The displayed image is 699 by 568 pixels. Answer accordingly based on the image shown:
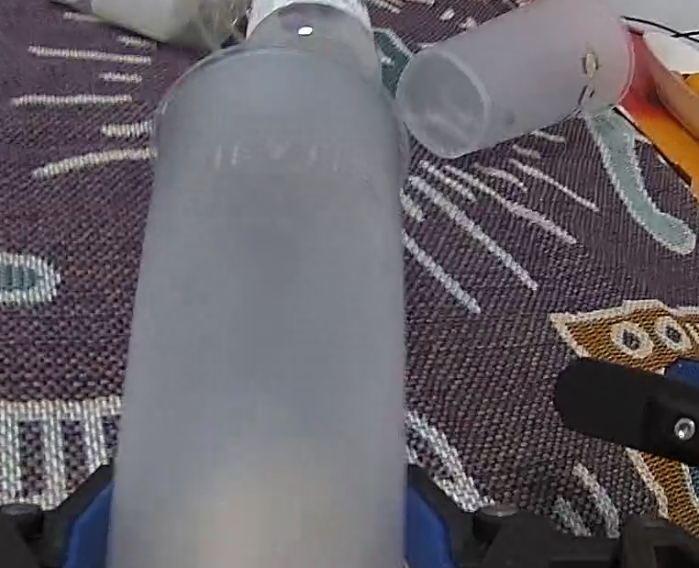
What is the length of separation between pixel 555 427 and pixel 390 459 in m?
0.15

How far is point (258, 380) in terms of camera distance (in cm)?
11.5

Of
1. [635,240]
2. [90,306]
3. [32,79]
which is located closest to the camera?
[90,306]

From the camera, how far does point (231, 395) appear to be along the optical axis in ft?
0.37

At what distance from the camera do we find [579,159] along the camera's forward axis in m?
0.40

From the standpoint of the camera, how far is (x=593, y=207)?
14.26 inches

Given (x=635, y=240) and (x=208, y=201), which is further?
(x=635, y=240)

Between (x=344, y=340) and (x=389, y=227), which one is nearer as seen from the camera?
(x=344, y=340)

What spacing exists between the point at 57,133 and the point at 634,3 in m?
1.10

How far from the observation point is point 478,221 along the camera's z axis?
0.31 m

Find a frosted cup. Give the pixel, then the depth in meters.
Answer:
[271,291], 0.126 meters

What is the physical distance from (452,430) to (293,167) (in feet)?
0.39

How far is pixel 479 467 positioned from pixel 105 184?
0.17 metres

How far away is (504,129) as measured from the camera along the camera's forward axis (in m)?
0.34

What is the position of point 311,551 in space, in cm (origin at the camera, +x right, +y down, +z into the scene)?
(-0.5, 4.1, 9.9)

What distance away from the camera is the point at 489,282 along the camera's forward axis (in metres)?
0.28

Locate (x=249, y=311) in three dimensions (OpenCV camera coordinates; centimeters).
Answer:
(-1.8, 0.5, 12.4)

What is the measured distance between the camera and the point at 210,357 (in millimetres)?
119
